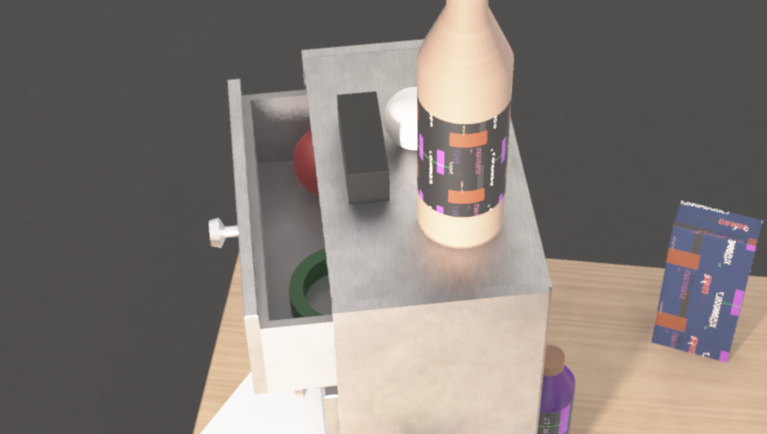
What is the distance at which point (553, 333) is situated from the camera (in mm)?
1749

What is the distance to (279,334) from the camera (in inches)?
51.80

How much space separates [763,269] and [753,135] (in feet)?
1.111

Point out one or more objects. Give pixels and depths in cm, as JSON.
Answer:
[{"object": "block", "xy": [363, 147], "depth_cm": 134.9}]

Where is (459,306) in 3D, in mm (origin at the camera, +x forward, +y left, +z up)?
(1285, -63, -75)

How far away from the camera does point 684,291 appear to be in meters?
1.656

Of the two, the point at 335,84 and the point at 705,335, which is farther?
the point at 705,335

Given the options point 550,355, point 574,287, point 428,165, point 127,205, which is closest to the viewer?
point 428,165

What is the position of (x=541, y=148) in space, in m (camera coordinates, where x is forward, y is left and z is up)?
(2.917, -0.300, 0.130)

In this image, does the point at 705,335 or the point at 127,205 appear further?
the point at 127,205

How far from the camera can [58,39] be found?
3.152m

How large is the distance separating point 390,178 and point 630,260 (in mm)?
1422

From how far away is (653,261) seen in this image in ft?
8.937

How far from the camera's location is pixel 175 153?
9.598 ft

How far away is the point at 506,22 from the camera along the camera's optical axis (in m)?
3.165

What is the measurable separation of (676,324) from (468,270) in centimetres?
47.5

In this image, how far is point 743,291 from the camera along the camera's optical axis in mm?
1624

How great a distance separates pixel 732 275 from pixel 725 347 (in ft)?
0.396
